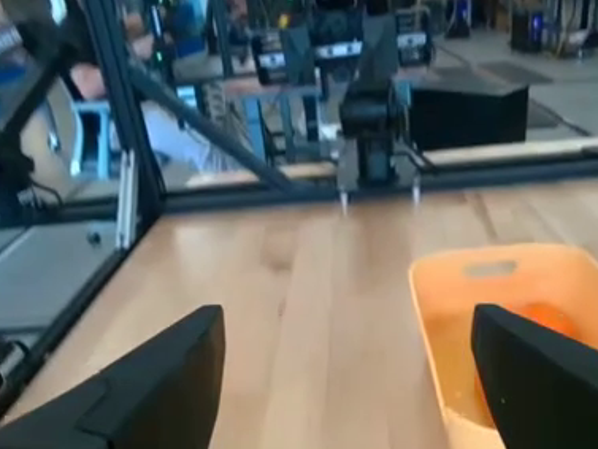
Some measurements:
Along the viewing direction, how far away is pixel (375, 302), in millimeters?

533 mm

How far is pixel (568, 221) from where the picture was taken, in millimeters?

638 mm

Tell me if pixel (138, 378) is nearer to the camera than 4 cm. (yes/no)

No

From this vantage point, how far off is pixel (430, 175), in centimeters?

80.5 cm

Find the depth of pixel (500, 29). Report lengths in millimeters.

5339 mm

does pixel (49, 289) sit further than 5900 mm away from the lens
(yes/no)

No

